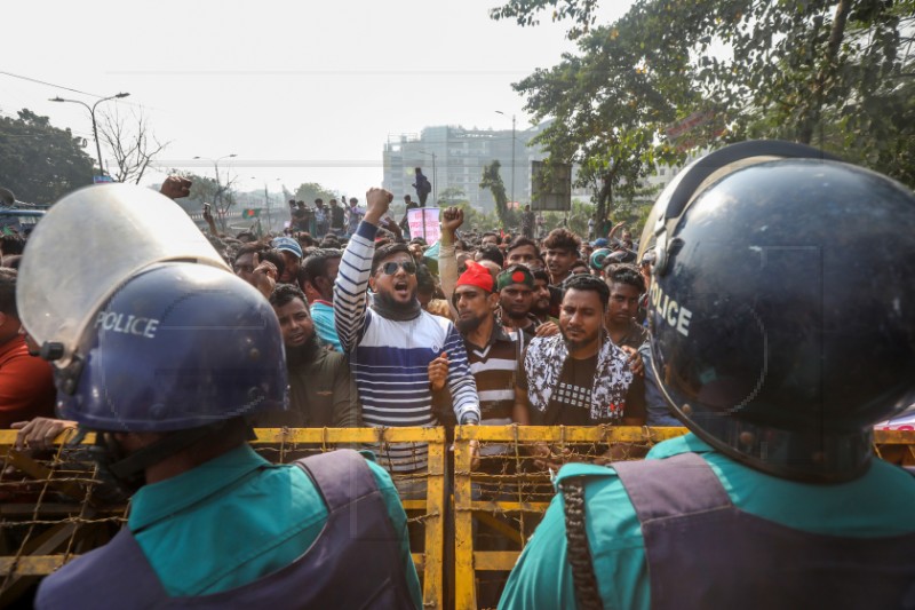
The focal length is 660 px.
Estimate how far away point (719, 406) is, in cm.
99.5
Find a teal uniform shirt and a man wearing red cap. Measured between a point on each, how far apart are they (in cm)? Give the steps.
Teal uniform shirt: pixel (239, 522), depth ≈ 110.0 cm
Man wearing red cap: pixel (484, 348), depth ≈ 256.6 cm
Offset in the image plane ≈ 50.9 cm
Depth offset = 256.6 - 110.0 = 146.6 cm
Straight-line distance = √(offset in the image plane² + depth offset²) = √(50.9² + 146.6²) = 155.2 cm
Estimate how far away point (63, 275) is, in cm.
124.6
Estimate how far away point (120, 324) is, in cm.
115.7
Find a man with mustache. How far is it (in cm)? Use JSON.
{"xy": [396, 341], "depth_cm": 231.7}
